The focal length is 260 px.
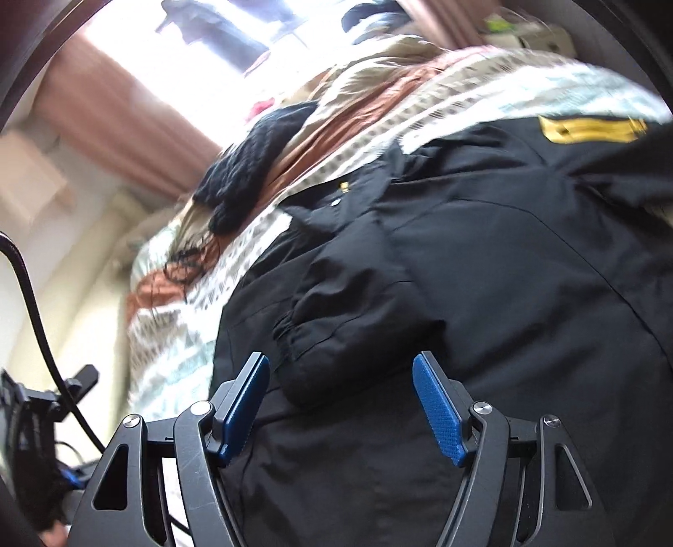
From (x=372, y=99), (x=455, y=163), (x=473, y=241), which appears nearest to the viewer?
(x=473, y=241)

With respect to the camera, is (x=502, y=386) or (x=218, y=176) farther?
(x=218, y=176)

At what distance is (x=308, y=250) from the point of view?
14.64 inches

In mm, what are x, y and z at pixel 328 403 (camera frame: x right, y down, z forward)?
(-8, 97, 210)

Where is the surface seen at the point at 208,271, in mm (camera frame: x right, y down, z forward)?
(-398, -62, 730)

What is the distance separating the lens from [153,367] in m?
0.675

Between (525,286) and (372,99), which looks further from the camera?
(372,99)

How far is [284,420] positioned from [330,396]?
2.54 inches

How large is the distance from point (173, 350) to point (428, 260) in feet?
2.289

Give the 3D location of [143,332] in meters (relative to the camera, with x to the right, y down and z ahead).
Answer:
(-0.689, 0.146, 0.723)

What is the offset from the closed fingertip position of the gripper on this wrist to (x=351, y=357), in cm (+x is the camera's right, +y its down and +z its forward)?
(0.9, 1.4, 6.4)

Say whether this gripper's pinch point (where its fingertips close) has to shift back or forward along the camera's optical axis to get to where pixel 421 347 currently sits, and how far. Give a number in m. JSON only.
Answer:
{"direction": "forward", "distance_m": 0.053}

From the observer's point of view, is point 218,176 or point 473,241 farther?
point 218,176

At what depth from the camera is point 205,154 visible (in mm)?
1148

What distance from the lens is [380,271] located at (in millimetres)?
210

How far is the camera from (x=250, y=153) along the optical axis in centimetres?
68.2

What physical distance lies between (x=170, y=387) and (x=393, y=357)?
1.932 feet

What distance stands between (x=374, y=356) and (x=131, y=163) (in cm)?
174.3

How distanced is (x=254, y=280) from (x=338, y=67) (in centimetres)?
100.3

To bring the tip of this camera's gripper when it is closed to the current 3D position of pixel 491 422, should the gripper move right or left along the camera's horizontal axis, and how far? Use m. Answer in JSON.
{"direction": "right", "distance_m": 0.045}

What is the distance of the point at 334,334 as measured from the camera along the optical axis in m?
0.209

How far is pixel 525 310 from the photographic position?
148 mm

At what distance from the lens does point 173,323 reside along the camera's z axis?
0.698m

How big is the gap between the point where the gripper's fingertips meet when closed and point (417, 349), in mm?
79

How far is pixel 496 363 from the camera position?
0.474 feet

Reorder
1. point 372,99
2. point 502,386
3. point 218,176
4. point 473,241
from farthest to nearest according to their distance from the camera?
point 218,176 → point 372,99 → point 473,241 → point 502,386

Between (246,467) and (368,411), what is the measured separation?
0.165m
